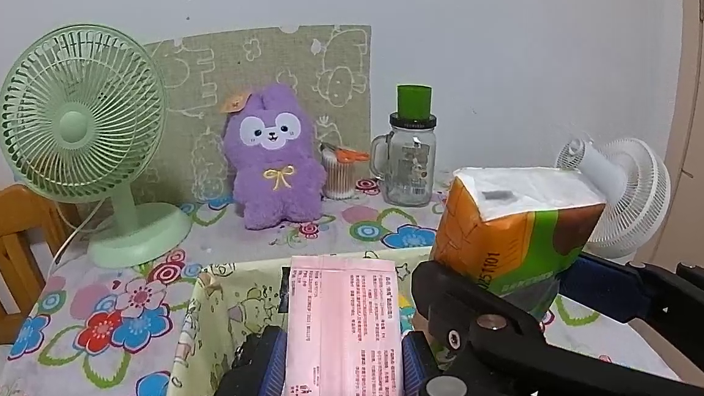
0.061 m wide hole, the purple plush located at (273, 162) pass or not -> no
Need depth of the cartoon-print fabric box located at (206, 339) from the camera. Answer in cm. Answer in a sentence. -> The cartoon-print fabric box located at (206, 339) lies at roughly 24.7 cm from the camera.
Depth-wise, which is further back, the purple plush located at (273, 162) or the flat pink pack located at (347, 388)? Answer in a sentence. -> Depth comparison of the purple plush located at (273, 162) and the flat pink pack located at (347, 388): the farther is the purple plush.
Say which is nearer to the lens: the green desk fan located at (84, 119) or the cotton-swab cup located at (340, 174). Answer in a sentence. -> Between the green desk fan located at (84, 119) and the cotton-swab cup located at (340, 174), the lens is nearest to the green desk fan.
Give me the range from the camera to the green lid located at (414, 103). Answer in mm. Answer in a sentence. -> The range from the camera to the green lid located at (414, 103) is 514 mm.
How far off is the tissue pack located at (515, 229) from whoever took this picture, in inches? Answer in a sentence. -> From where the picture was taken, the tissue pack located at (515, 229) is about 3.6 in away.
